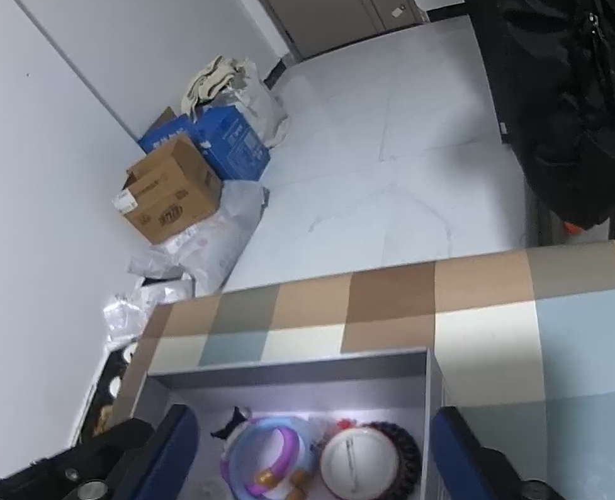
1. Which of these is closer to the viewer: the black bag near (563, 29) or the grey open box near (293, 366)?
The grey open box is closest.
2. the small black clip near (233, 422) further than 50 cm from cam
No
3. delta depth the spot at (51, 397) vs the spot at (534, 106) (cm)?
That's about 53.8 cm.
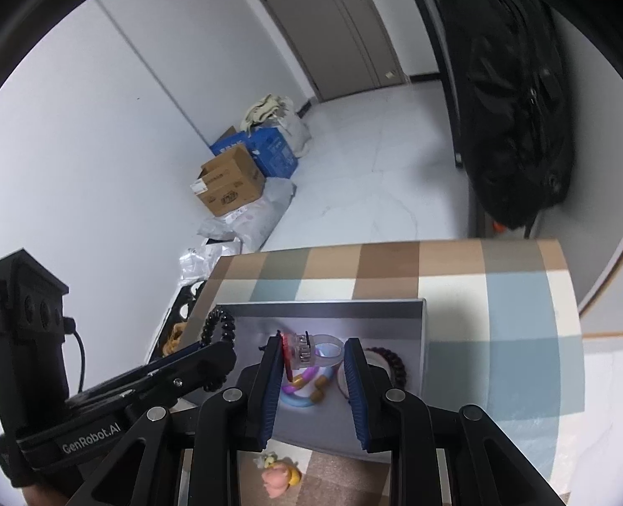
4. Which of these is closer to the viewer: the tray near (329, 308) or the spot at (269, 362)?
The spot at (269, 362) is closest.
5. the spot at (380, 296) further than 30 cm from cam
No
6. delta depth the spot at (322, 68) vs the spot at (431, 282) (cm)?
That's about 171.6 cm.
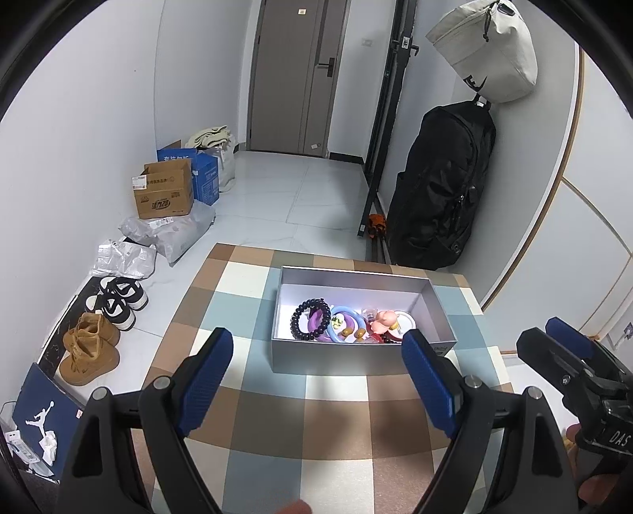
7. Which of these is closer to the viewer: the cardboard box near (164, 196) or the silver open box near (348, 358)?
The silver open box is closest.
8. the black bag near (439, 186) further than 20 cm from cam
Yes
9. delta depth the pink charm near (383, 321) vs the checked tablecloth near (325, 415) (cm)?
That's about 6.7 cm.
